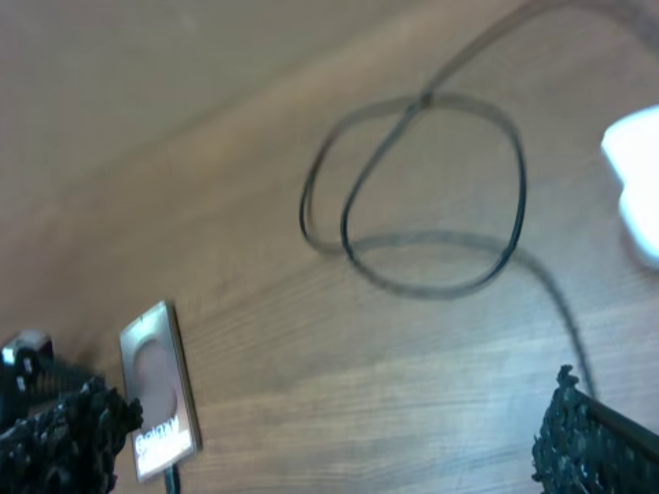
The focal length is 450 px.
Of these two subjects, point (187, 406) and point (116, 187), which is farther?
point (116, 187)

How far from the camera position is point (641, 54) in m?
0.344

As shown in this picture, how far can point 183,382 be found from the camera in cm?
44.1

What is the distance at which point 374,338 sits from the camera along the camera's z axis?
0.368 meters

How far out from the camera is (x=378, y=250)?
0.395m

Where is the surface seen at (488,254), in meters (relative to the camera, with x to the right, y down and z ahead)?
(0.124, 0.006, 0.346)

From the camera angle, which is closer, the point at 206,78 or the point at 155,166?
the point at 206,78

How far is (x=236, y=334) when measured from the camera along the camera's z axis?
438 millimetres

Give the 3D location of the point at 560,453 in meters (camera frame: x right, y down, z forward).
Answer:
(0.047, 0.042, 0.088)

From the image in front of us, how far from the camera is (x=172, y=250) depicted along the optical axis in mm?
529

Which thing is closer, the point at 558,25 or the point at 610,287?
the point at 610,287

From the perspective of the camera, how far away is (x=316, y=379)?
379 mm

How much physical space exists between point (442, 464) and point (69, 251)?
0.575 m

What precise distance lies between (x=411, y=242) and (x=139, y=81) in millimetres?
403

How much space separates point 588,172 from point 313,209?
24.3 cm

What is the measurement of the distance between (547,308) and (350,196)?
0.660ft

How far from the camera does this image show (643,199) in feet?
0.885

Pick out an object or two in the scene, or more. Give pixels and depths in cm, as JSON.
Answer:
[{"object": "phone", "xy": [159, 389], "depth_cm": 45.3}]
